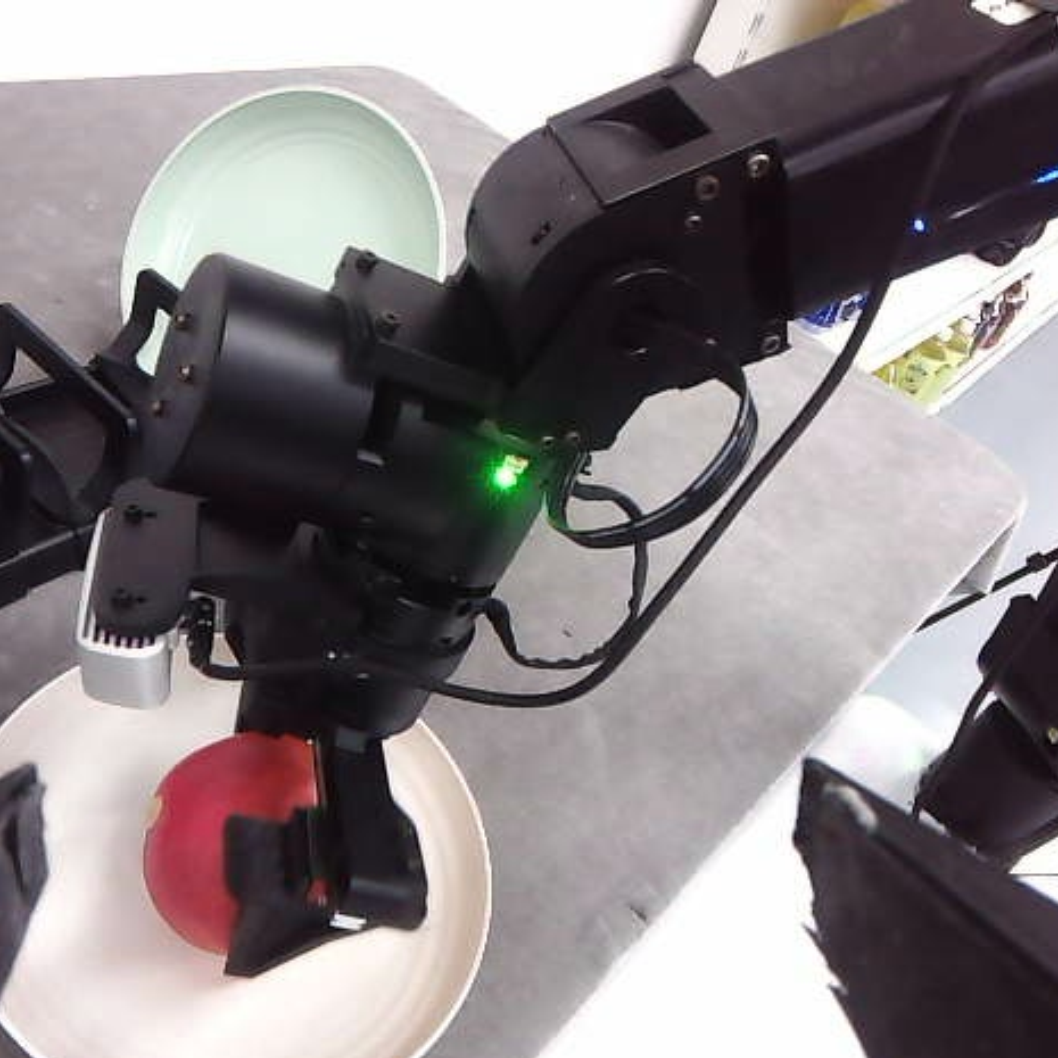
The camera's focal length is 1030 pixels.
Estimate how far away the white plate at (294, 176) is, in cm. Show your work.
True size ≈ 16.9 cm
Edges: (137, 209), (430, 173)
Size in the image = √((430 - 137)² + (209 - 173)²) = 295 px
Distance from the camera = focal length × true size / size in the image = 1030 × 16.9 / 295 = 59.0 cm
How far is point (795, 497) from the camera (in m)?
0.745
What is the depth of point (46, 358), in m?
0.502
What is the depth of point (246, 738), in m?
0.350
